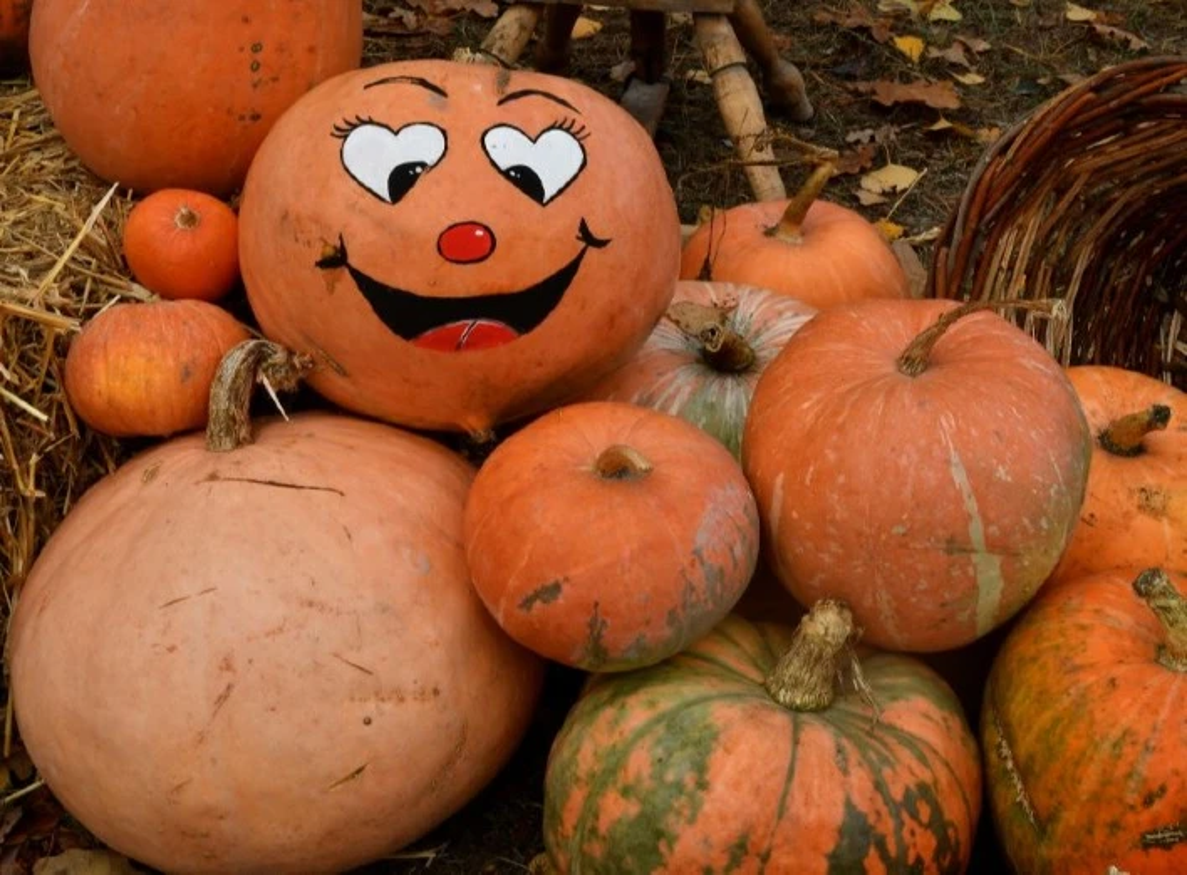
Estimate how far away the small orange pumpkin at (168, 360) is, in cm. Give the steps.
Opposite edges: (73, 336), (250, 336)
Physical span ~ 25.0 cm
Span in pixels = 250 - 73 = 177 px
Focal length ~ 1330 px
Depth = focal length * physical span / span in pixels = 1330 * 25.0 / 177 = 187.9 cm
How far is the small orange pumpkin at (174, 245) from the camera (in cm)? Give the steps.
Opposite edges: (122, 245), (238, 245)
Physical span ~ 17.8 cm
Span in pixels = 238 - 122 = 116 px
Depth = focal length * physical span / span in pixels = 1330 * 17.8 / 116 = 204.1 cm
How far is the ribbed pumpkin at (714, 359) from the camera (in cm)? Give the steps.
Opposite edges: (588, 396), (813, 309)
Physical span ~ 38.0 cm
Span in pixels = sqrt((813 - 588)**2 + (396 - 309)**2) = 241 px
Depth = focal length * physical span / span in pixels = 1330 * 38.0 / 241 = 209.7 cm
